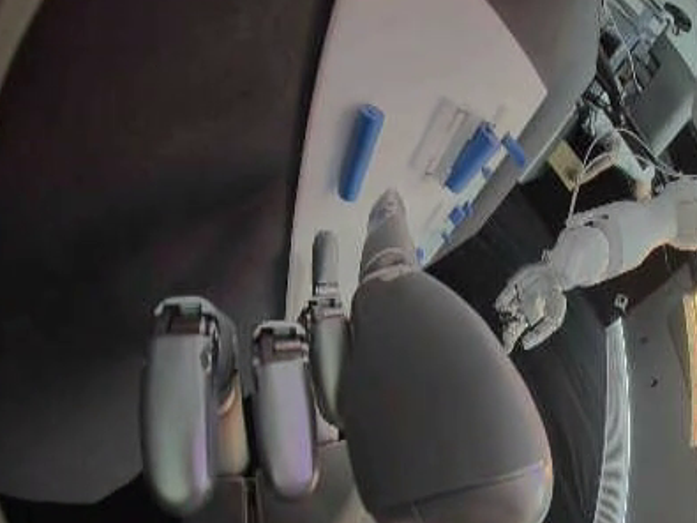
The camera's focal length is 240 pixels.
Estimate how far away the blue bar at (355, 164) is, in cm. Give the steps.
Actual span: about 4.9 cm
Edge pixels: (344, 200), (374, 106)
Span in pixels = sqrt((374 - 344)^2 + (200 - 106)^2) = 99 px
Depth = focal length * actual span / span in pixels = 240 * 4.9 / 99 = 11.9 cm
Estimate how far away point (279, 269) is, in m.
0.176
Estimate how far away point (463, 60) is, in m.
0.131
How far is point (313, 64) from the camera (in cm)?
8.3
